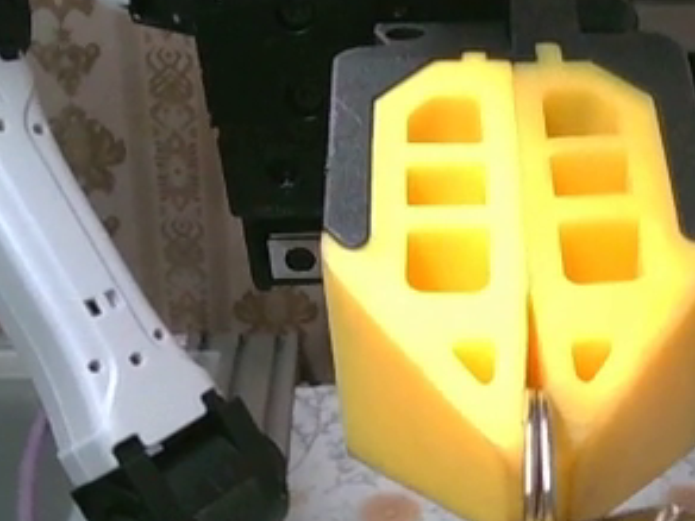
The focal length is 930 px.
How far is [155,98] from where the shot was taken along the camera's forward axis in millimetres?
699

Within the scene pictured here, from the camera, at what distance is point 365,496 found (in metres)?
0.61

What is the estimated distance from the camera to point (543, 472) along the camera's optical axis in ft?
0.31

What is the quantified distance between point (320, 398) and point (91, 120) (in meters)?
0.26

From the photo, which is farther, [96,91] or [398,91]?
[96,91]

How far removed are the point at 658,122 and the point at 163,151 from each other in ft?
2.05

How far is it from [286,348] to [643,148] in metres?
0.66

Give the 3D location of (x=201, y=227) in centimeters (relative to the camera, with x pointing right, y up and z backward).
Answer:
(-11.1, 2.6, -74.7)

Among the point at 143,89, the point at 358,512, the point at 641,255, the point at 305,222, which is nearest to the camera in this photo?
the point at 641,255

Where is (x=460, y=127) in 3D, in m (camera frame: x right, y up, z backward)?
(0.016, 0.019, -0.130)

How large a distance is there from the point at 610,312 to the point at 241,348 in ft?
2.23

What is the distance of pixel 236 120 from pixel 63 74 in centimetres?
56.9

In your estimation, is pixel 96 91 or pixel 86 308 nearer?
pixel 86 308

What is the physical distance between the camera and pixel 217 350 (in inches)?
30.31

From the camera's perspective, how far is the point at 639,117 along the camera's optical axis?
12.2 centimetres

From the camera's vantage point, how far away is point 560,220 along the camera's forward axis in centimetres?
11.3

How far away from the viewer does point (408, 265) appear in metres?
0.12

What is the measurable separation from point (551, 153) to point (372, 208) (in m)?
0.03

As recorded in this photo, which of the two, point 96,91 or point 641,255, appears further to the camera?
point 96,91

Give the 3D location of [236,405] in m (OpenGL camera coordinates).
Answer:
(-0.051, -0.069, -0.454)

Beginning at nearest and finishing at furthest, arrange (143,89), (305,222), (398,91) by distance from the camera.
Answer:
(398,91)
(305,222)
(143,89)

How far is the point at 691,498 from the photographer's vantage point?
0.60m

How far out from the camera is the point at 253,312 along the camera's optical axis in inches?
30.83
